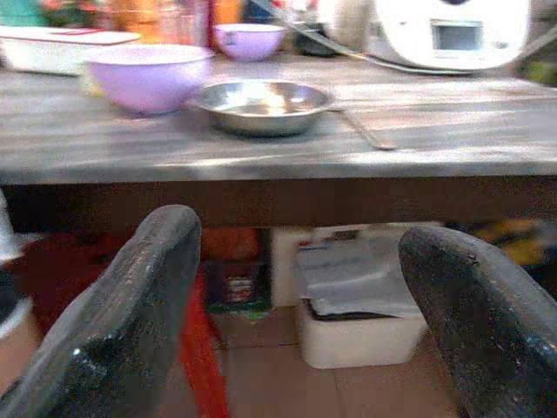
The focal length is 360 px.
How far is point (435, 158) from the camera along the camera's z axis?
1.102ft

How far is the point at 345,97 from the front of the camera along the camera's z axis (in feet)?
1.696

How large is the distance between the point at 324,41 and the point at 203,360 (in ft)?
2.378

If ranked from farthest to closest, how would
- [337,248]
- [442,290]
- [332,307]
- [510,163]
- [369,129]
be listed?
[337,248], [332,307], [369,129], [510,163], [442,290]

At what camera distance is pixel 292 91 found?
44.1 cm

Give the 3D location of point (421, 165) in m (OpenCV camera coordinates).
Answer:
(0.132, -0.041, 0.330)

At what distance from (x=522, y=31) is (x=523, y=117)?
1.151ft

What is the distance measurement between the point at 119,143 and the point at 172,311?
31.1 cm

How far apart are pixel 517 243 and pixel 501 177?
58.9 centimetres

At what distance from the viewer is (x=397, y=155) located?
0.339m

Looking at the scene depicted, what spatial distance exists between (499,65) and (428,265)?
0.755 m

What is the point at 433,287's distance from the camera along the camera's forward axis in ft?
0.287

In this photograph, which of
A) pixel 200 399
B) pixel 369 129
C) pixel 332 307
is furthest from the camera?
pixel 332 307

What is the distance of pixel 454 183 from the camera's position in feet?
1.147

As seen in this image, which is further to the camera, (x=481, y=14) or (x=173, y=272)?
(x=481, y=14)

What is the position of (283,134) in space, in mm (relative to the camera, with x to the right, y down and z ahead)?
(2, -75, 360)

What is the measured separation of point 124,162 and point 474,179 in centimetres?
33.4

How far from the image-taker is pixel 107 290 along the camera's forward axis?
0.063 m

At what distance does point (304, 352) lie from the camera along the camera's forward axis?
92.4cm

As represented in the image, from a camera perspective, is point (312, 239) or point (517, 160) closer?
point (517, 160)

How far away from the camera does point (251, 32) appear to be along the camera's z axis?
70.2 centimetres

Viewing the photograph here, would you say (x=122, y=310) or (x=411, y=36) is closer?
(x=122, y=310)

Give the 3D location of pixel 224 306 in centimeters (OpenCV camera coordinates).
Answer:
(-17.2, 30.2, 107.8)
